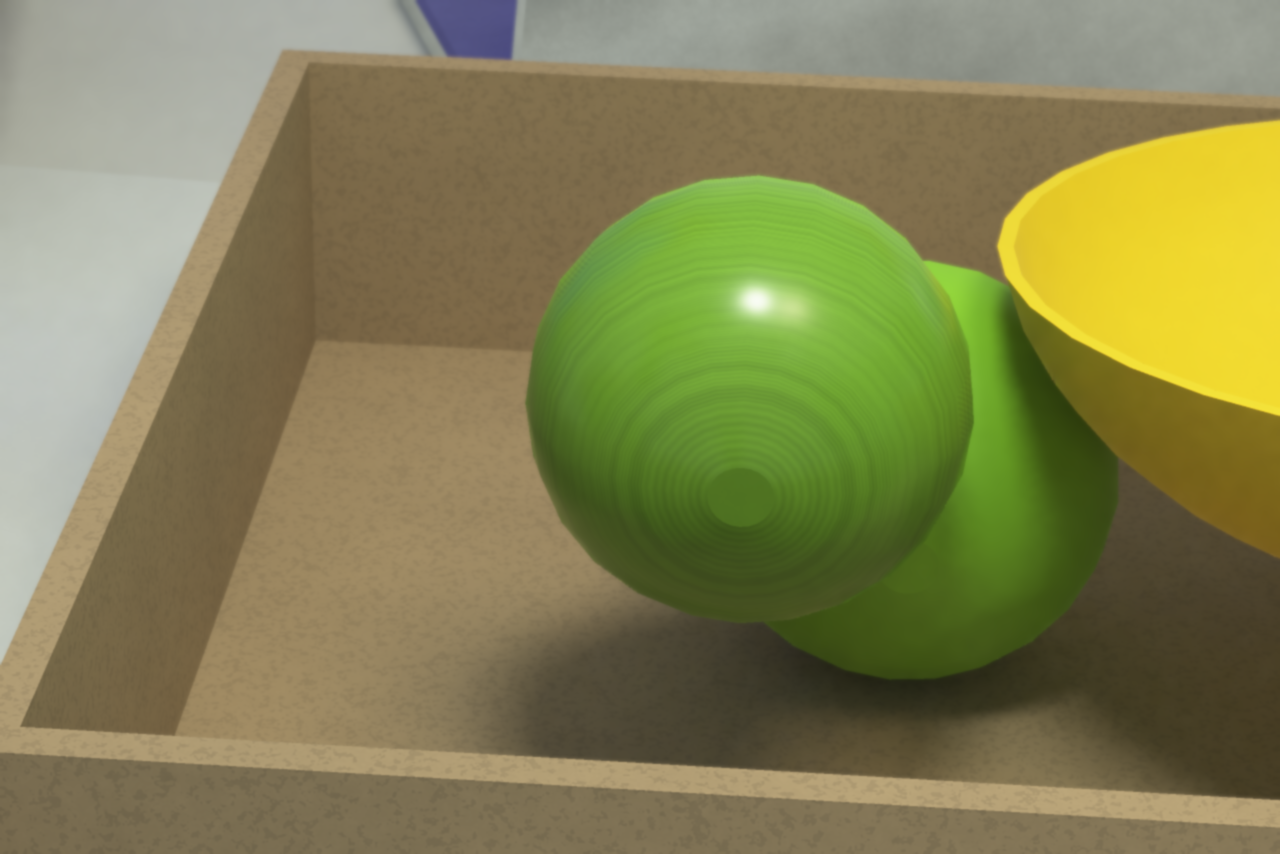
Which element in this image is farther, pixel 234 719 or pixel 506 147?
pixel 506 147

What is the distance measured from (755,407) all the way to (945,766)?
121 millimetres

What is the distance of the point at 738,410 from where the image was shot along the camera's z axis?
1.824 ft

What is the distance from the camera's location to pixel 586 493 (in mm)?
573

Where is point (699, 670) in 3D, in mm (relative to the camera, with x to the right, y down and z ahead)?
(12, 49, 676)

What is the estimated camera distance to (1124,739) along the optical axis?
656 mm

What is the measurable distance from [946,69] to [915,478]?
13.72 inches

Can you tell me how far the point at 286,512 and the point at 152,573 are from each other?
0.112 meters

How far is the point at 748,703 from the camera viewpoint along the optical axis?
665 millimetres

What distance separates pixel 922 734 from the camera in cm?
65.6

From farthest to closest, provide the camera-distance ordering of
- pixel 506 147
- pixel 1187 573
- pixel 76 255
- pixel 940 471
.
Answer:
pixel 76 255 > pixel 506 147 > pixel 1187 573 > pixel 940 471

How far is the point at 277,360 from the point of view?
0.750 m

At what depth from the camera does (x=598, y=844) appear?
1.685 feet

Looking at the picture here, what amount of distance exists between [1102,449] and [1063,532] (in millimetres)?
20

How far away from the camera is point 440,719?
0.657m

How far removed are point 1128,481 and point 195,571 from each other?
0.717ft

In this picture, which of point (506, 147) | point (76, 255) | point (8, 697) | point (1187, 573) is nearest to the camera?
point (8, 697)

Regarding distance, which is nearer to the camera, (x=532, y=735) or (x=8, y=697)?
(x=8, y=697)

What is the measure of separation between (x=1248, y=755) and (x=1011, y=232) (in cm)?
11.4

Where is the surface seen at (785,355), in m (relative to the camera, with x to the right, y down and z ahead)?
(0.024, -0.012, 0.556)

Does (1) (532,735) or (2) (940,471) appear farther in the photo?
(1) (532,735)

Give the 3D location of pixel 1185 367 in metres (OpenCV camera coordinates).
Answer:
(0.110, -0.012, 0.671)

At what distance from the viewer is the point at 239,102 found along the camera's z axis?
94.8cm
